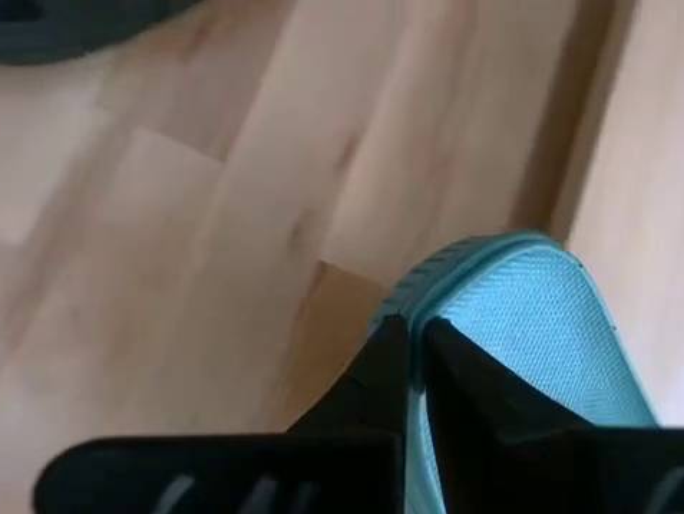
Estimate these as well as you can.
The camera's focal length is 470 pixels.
What's the camera-distance offset of the spot at pixel <283, 419> beyond the spot at pixel <72, 131>?
0.026 meters
is the spot at pixel <171, 50> more distant from the lens than the spot at pixel <526, 88>
no
Depth check: is the spot at pixel <667, 210> in front of the spot at pixel <101, 95> from the camera's point of view?
no
